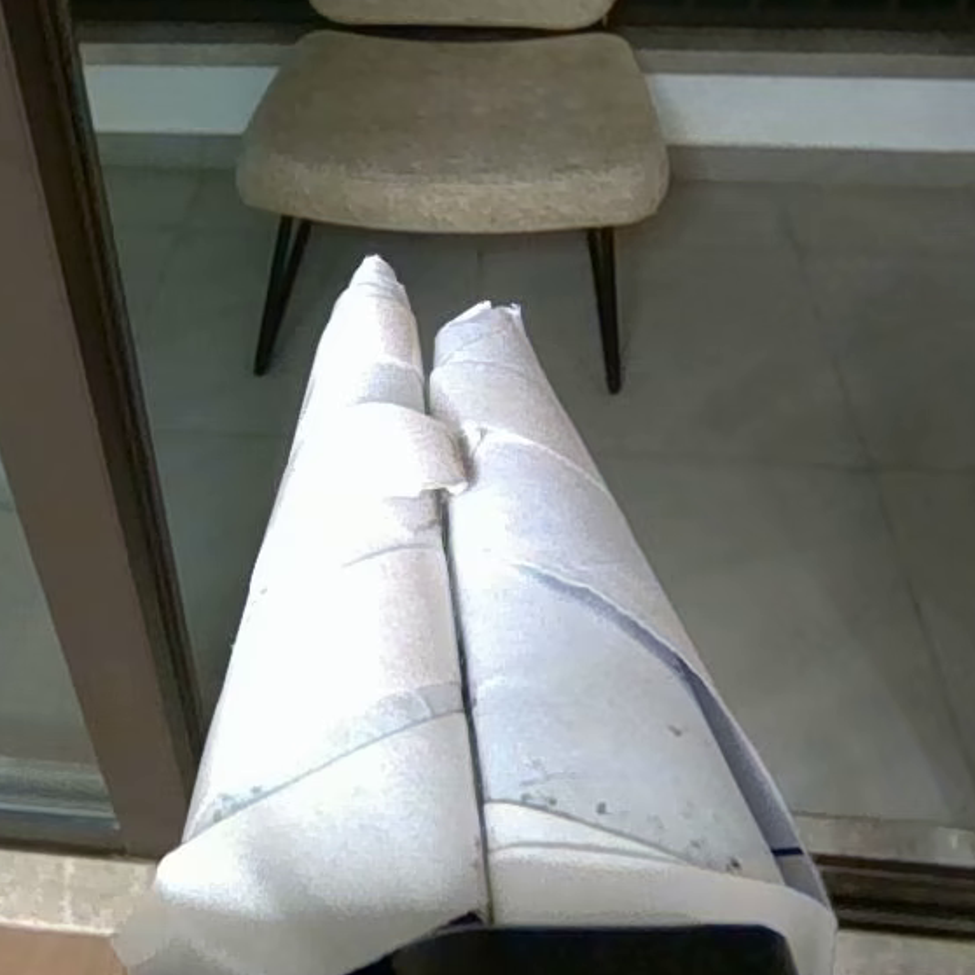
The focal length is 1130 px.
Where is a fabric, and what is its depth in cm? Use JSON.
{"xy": [413, 135], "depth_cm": 175.1}
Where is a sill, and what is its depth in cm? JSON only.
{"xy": [684, 51], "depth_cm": 219.8}
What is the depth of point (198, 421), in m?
1.919
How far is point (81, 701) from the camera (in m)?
1.070
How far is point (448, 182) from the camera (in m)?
1.653
